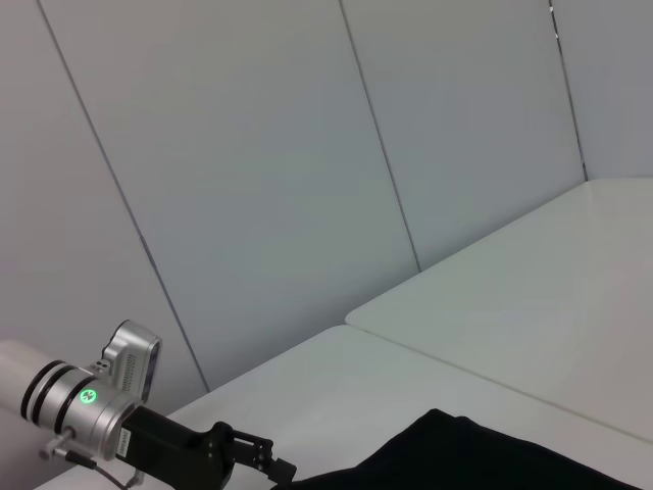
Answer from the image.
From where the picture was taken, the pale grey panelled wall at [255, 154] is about 888mm away.
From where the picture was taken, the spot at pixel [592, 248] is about 880mm away.
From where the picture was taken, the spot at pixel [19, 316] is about 795mm away.
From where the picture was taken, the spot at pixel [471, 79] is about 1024mm away.
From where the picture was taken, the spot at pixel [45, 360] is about 527mm away.
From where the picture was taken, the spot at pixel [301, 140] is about 915mm away.
